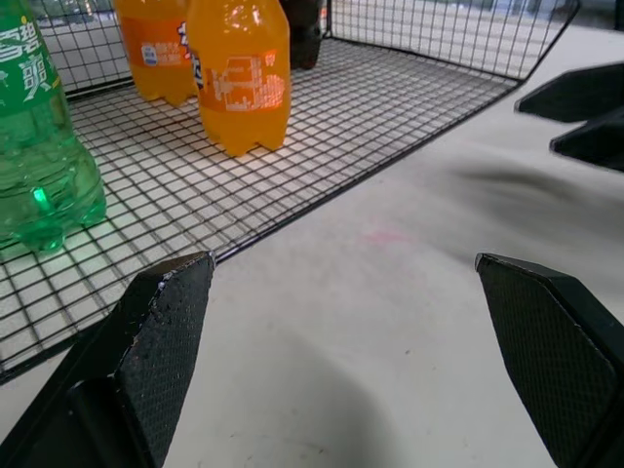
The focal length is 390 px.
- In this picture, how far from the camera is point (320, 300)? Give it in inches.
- 6.4 inches.
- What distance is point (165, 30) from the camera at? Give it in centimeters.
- 27.1 centimeters.
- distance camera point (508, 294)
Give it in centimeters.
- It's roughly 8.8 centimeters from the lens.
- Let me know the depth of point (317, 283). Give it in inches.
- Point (317, 283) sits about 6.7 inches away.
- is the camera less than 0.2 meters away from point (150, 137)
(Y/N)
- N
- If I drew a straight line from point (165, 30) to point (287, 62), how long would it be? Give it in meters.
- About 0.106 meters, straight-line.
